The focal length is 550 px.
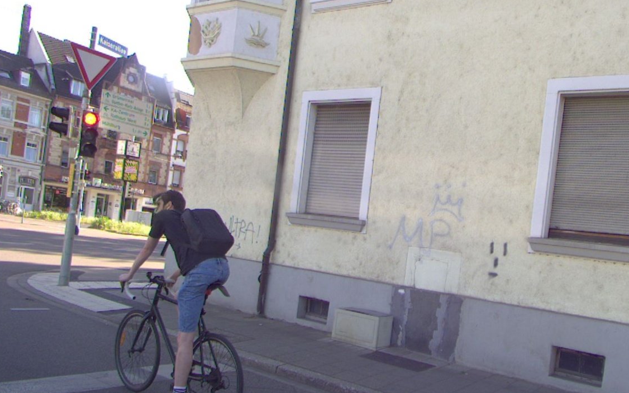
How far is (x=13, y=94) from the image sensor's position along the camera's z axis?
5767cm

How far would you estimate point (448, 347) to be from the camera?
22.6 feet

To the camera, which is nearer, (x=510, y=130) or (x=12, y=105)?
(x=510, y=130)

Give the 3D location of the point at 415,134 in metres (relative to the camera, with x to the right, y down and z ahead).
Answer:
(1.42, -0.84, 7.69)

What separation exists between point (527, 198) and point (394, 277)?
7.07ft

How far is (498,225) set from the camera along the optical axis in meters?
6.80

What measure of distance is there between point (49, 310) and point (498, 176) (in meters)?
6.62

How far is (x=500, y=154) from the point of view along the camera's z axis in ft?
22.6

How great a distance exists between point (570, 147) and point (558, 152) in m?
0.15

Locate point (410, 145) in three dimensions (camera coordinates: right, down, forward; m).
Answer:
(1.37, -0.69, 7.77)

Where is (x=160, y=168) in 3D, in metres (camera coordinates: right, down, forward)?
(-17.84, -3.00, 69.49)

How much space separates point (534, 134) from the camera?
6.64 metres

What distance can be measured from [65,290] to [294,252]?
14.5ft

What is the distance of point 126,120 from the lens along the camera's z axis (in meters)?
11.6

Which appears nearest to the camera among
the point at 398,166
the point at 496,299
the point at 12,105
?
the point at 496,299

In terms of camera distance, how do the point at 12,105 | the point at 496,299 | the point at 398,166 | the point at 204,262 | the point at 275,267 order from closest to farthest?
1. the point at 204,262
2. the point at 496,299
3. the point at 398,166
4. the point at 275,267
5. the point at 12,105

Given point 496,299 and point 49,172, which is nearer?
point 496,299

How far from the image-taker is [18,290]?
10.1m

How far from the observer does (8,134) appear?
188 feet

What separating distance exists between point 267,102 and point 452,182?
3.82 meters

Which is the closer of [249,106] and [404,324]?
[404,324]

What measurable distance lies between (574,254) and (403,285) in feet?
7.91

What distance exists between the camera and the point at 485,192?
6.98m
